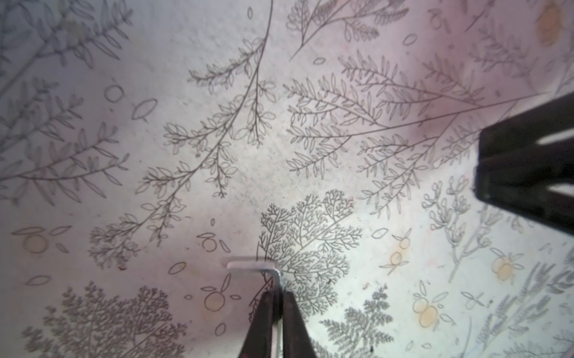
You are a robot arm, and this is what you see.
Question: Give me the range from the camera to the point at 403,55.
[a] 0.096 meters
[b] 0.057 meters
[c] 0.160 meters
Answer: a

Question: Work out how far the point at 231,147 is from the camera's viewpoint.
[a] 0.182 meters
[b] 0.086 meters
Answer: b

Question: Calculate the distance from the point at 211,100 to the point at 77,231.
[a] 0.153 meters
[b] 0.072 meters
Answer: b

